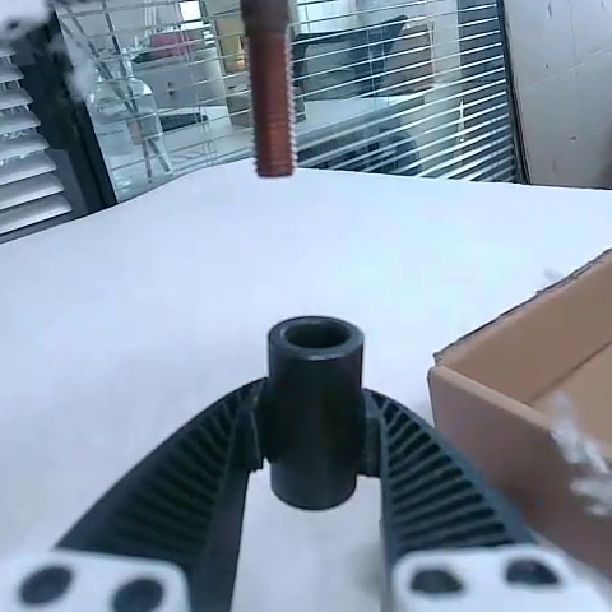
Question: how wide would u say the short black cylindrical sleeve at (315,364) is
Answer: Maybe 0.9in.

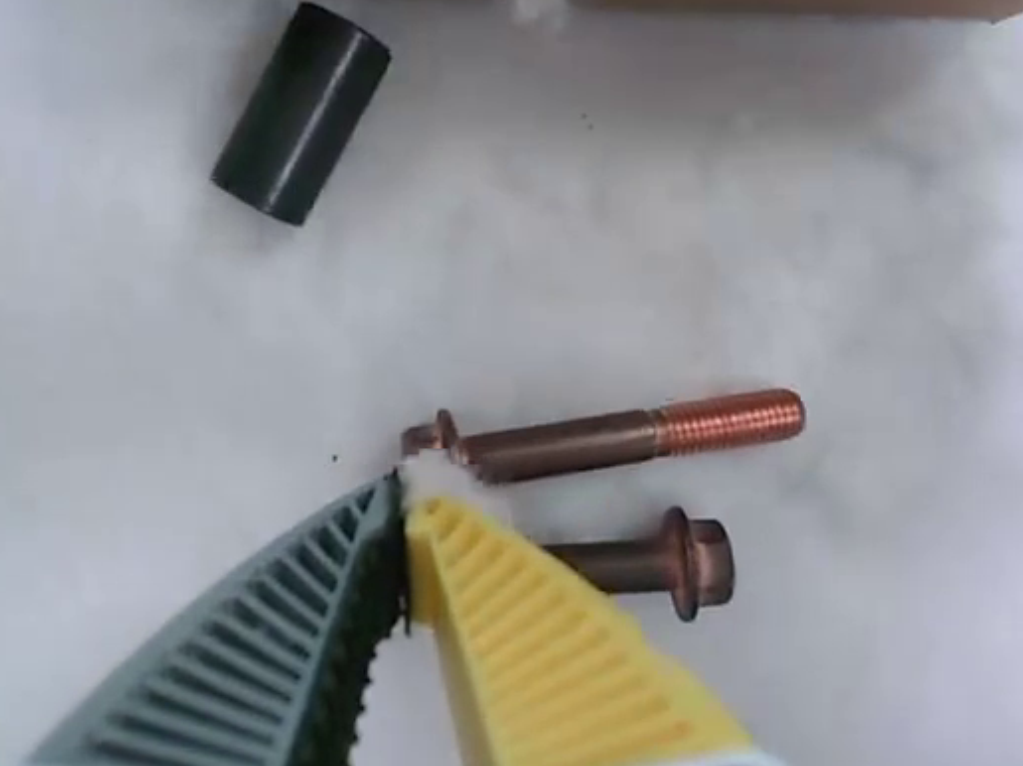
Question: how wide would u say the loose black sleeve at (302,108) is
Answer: Maybe 0.8in.

